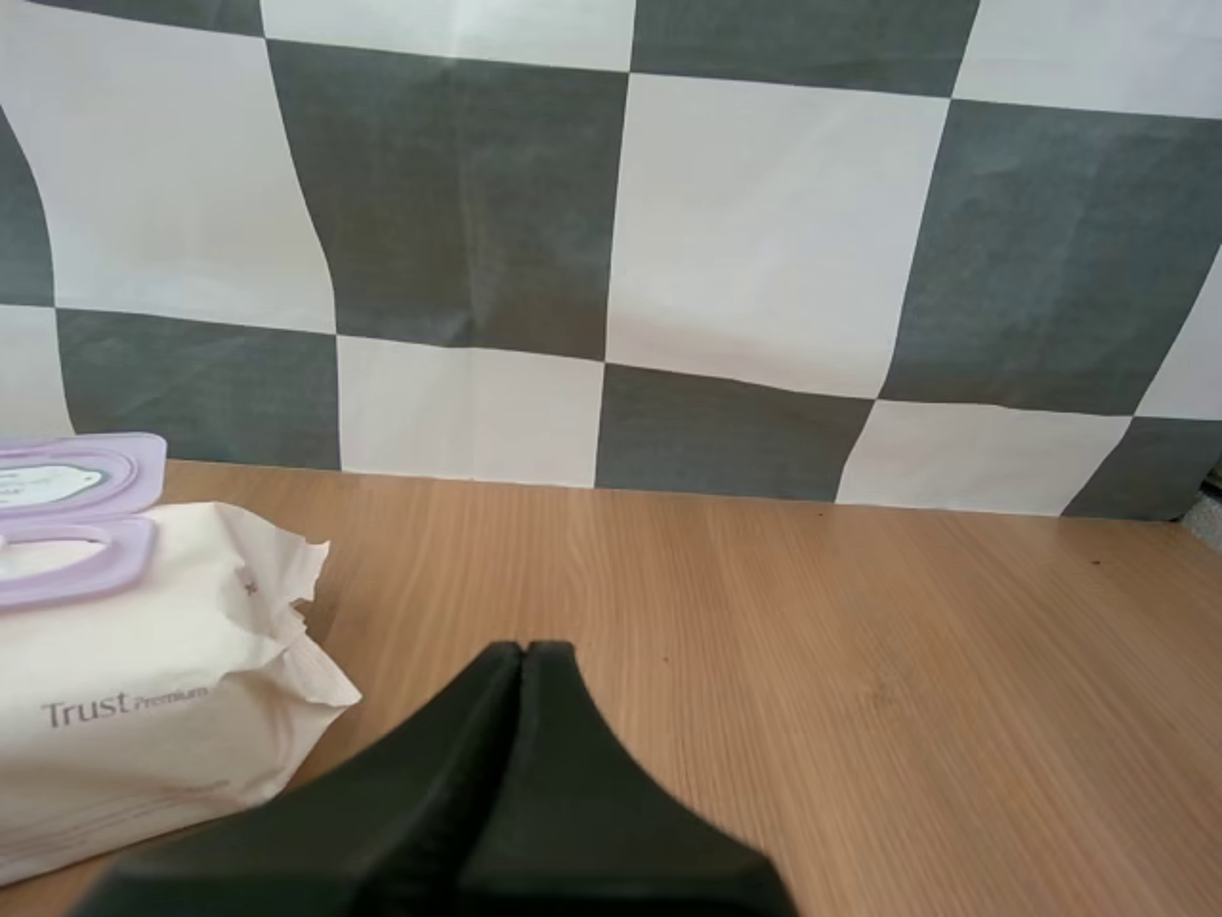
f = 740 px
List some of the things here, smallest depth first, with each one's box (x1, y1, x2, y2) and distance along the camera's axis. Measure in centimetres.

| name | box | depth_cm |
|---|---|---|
| white wet wipes pack | [0, 504, 359, 885] | 20.9 |
| black and white checkered sheet | [0, 0, 1222, 518] | 38.9 |

